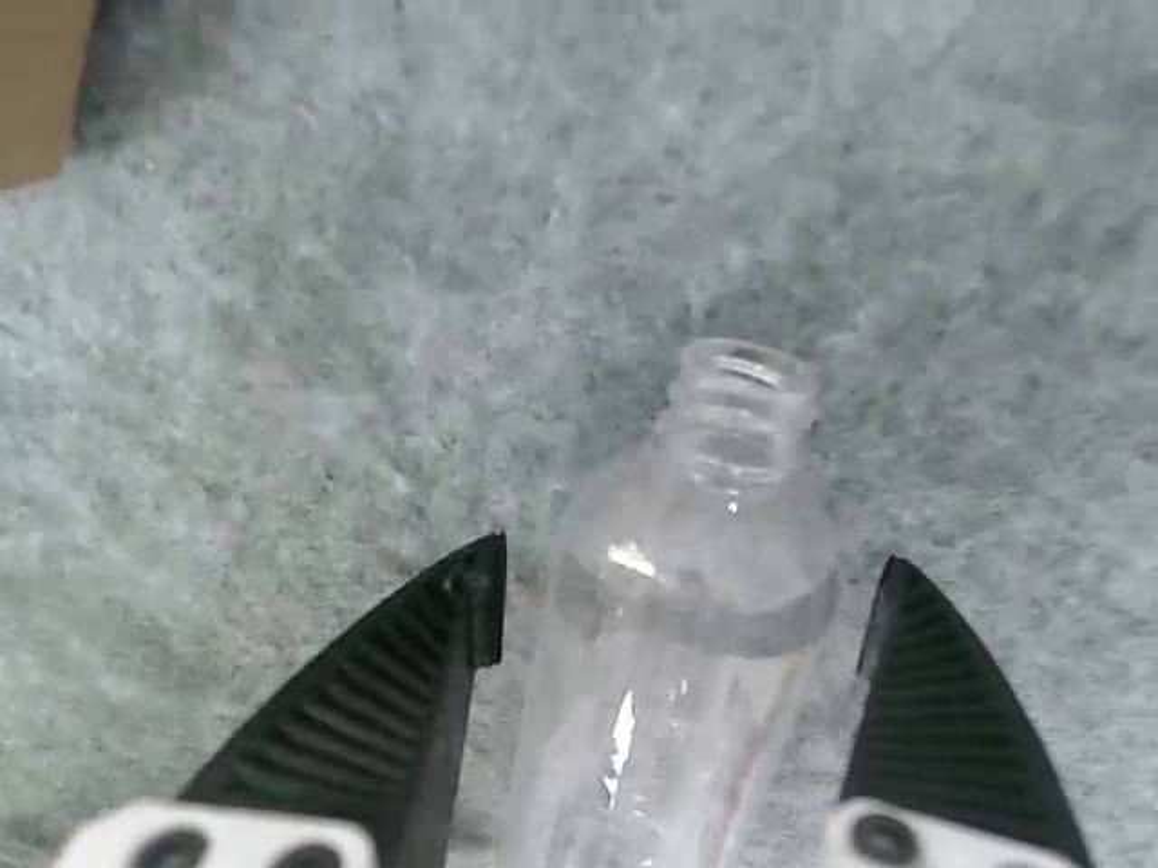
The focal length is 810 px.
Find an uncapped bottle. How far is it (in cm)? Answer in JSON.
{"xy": [697, 541], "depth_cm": 13.6}
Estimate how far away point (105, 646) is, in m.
0.157
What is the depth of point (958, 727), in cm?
9.1
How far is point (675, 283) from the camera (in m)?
0.122
